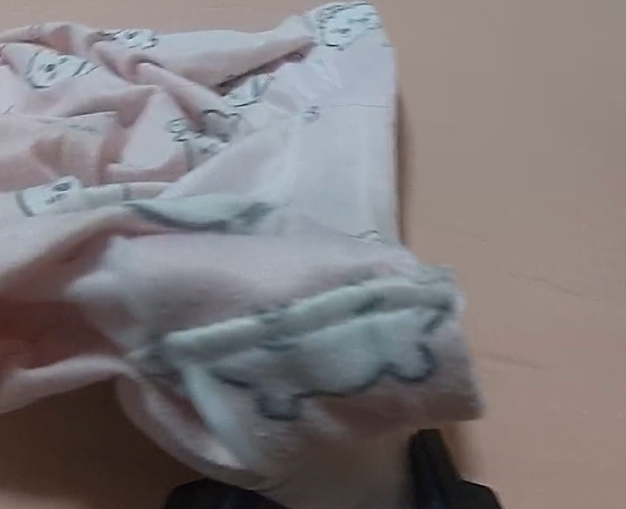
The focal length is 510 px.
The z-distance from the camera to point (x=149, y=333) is 3 in.
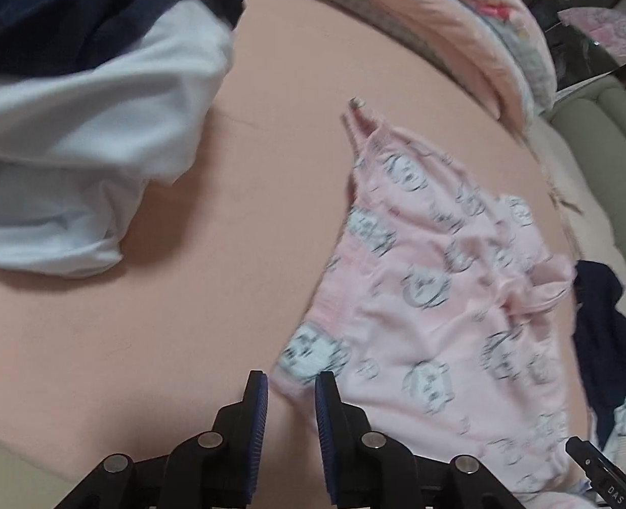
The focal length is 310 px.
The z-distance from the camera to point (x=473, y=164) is 15 in.
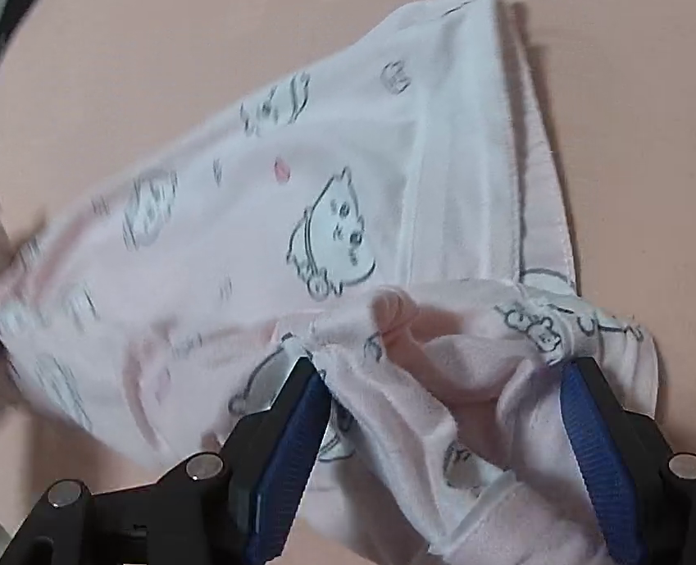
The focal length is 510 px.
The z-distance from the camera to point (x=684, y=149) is 5 in.
